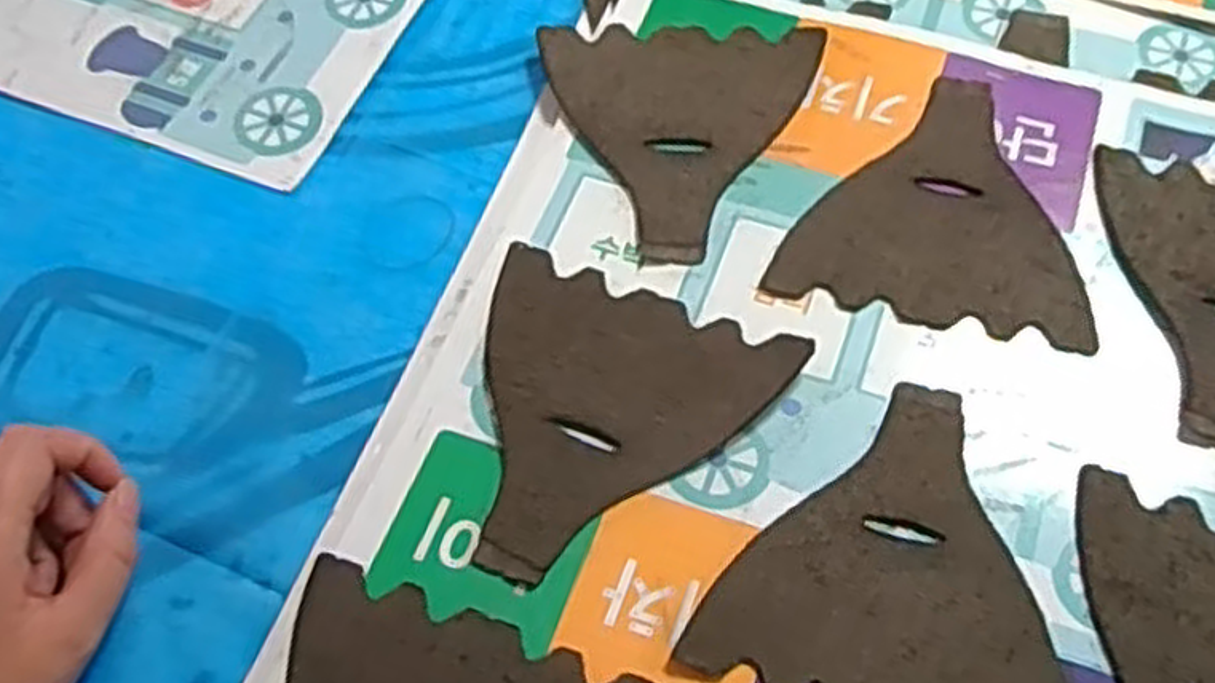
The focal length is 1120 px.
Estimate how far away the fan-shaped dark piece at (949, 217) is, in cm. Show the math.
Edge pixels: (758, 287), (1085, 289)
Physical size ≈ 14.1 cm
Size in the image = √((1085 - 758)² + (289 - 287)²) = 327 px
Depth = focal length × physical size / size in the image = 1120 × 14.1 / 327 = 48.3 cm
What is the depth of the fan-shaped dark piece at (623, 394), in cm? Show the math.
Edge pixels: (632, 291), (532, 587)
Physical size ≈ 12.0 cm
Size in the image = √((632 - 532)² + (587 - 291)²) = 312 px
Depth = focal length × physical size / size in the image = 1120 × 12.0 / 312 = 43.1 cm
